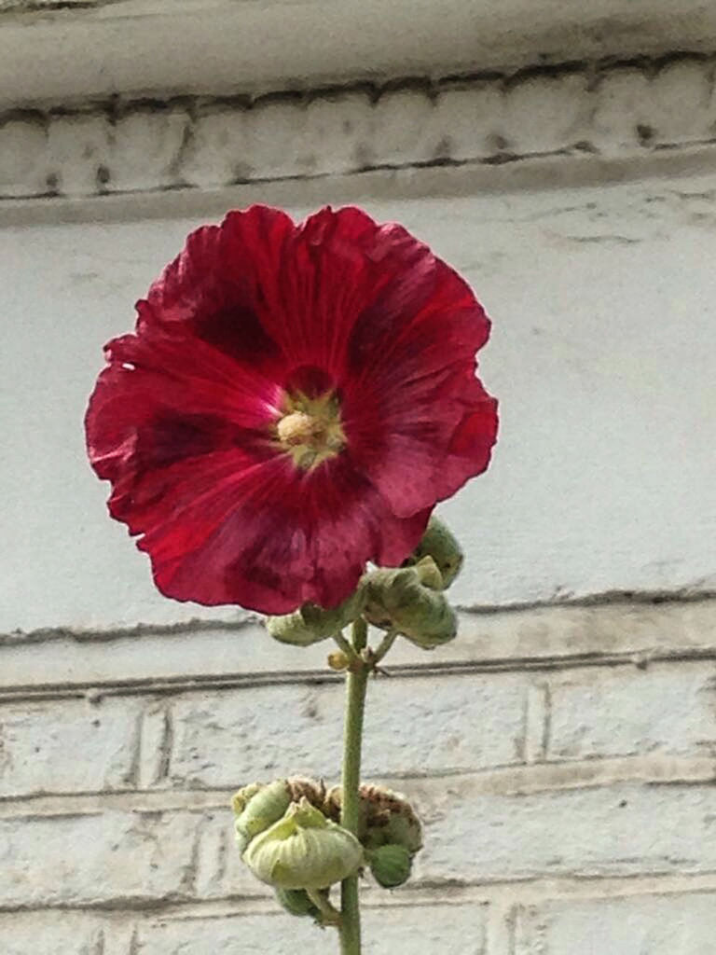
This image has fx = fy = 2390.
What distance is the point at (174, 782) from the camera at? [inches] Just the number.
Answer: 36.3
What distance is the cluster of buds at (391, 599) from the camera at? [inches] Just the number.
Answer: 23.2
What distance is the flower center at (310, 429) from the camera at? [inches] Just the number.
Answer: 23.7
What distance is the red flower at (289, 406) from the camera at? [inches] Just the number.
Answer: 24.3
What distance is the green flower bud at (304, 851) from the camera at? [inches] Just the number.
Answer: 22.3
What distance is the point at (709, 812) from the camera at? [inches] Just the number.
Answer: 34.6
